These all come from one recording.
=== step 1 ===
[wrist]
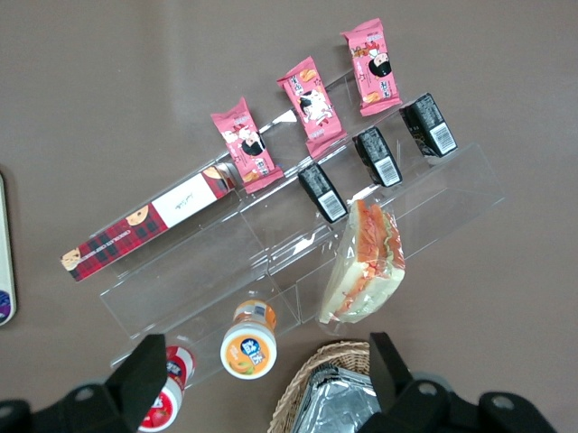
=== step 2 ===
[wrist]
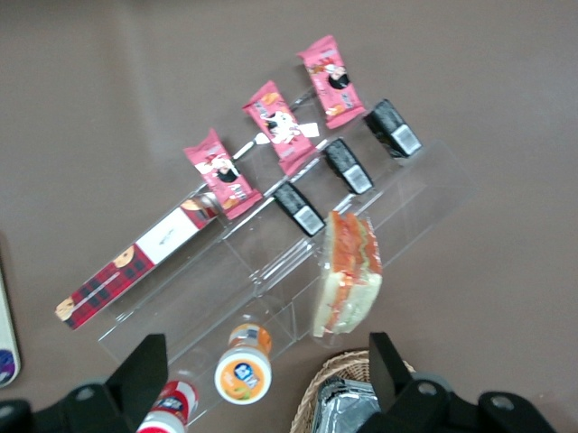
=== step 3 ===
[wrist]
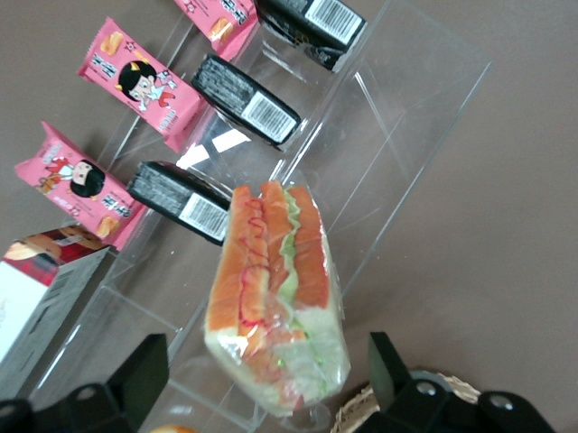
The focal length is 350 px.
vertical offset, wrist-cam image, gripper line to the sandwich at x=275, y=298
2.6 cm up
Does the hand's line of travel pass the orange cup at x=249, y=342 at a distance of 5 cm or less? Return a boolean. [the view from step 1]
false
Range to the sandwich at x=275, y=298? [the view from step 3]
13.0 cm
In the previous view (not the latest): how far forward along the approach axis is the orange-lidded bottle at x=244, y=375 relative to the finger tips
17.1 cm
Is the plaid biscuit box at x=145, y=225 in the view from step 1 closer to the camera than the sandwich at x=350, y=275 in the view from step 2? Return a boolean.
false
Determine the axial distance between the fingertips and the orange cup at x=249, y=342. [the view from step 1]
17.5 cm
